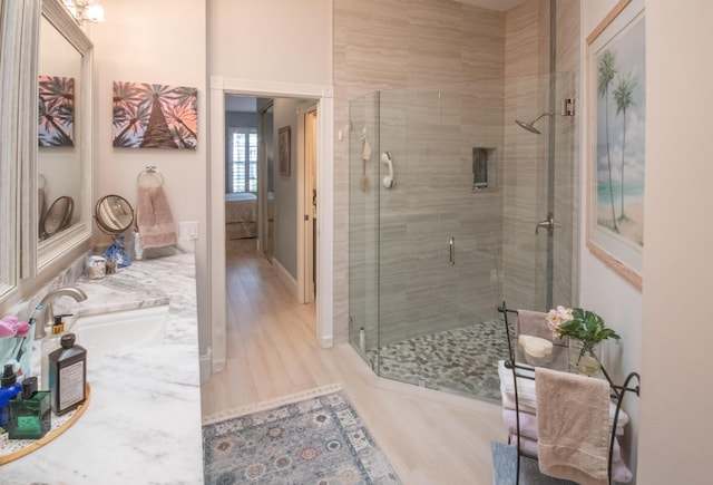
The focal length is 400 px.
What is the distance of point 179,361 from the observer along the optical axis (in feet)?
3.79

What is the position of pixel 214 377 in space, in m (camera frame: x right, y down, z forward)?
(-0.99, 0.94, 2.81)

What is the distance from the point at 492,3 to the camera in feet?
11.9

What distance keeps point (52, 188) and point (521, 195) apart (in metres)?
3.12

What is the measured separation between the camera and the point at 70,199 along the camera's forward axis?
1913 mm

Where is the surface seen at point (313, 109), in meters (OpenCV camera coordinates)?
(-0.43, -1.32, 4.01)

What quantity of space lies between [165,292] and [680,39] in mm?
1942

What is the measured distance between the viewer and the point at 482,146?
11.1 feet

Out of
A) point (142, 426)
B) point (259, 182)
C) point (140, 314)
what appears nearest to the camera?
point (142, 426)

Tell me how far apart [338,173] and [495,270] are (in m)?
1.58

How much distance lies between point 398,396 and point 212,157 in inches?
80.0

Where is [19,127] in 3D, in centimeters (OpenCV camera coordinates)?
(-104, -36, 125)

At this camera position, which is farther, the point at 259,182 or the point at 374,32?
the point at 259,182

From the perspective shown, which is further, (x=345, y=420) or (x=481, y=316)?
(x=481, y=316)

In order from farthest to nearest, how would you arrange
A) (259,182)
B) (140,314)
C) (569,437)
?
(259,182) → (140,314) → (569,437)

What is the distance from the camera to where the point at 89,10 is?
2043mm

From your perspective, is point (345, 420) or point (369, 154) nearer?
point (345, 420)

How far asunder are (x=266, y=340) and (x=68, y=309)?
6.57ft

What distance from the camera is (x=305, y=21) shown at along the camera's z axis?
300 centimetres

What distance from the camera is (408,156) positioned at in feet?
10.6

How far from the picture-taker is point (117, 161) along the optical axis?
2.44m

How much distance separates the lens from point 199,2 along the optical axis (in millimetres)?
2535

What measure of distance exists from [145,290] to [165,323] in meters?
0.36
